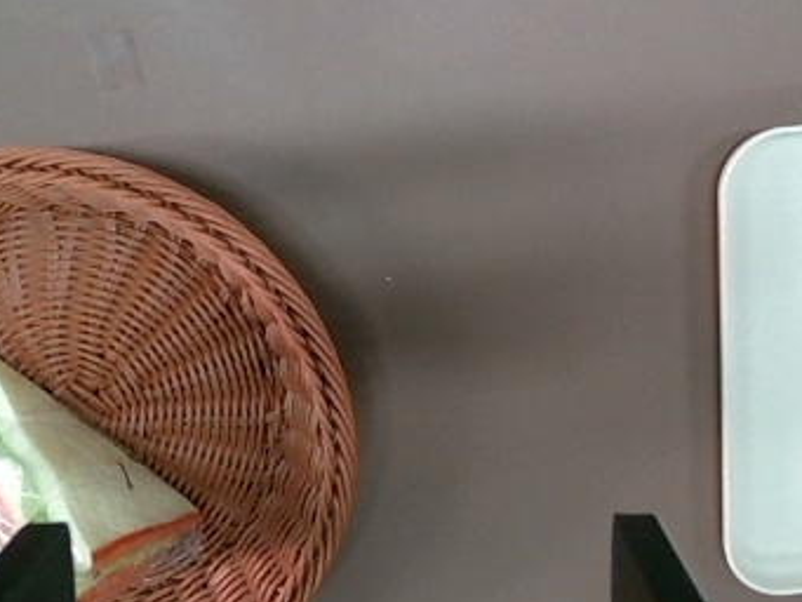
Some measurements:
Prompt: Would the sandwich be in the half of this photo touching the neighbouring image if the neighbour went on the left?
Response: yes

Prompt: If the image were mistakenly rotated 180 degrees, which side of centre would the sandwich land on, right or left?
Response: right

